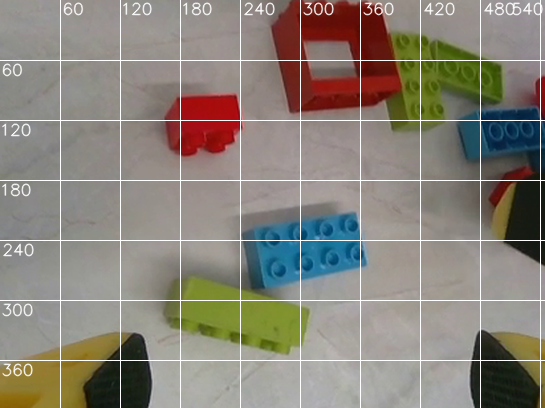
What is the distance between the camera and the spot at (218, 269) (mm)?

around 281 millimetres

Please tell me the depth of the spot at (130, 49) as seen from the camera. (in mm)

around 283 millimetres

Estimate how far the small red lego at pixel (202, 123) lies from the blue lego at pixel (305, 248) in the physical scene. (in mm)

around 85 millimetres

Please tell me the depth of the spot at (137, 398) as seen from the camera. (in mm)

around 92 millimetres

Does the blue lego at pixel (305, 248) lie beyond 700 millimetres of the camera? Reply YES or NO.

NO

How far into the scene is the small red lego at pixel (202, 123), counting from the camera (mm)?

around 259 millimetres

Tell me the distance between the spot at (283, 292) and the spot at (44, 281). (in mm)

around 120 millimetres

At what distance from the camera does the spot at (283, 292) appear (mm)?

around 292 millimetres

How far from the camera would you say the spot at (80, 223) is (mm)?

around 259 millimetres

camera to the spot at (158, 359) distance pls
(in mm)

around 262 millimetres

